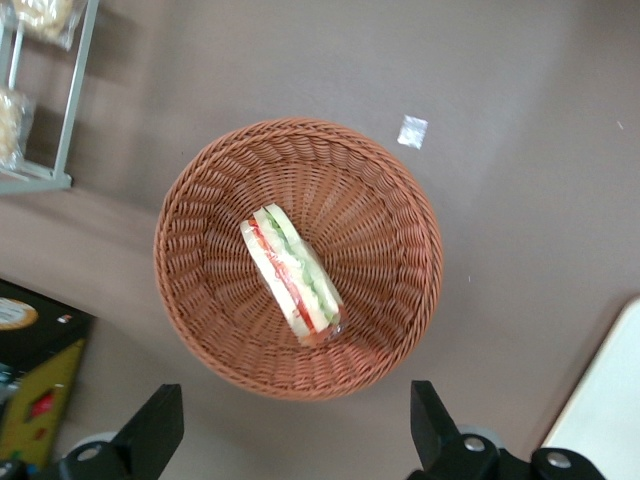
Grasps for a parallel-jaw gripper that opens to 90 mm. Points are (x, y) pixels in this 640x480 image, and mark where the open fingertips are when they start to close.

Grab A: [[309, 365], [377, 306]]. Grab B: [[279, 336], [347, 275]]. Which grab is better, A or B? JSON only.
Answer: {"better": "B", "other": "misses"}

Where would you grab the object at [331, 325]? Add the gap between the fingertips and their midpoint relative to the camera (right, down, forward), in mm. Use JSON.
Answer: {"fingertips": [[272, 311], [340, 280]], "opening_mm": 69, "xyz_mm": [-15, 46, 352]}

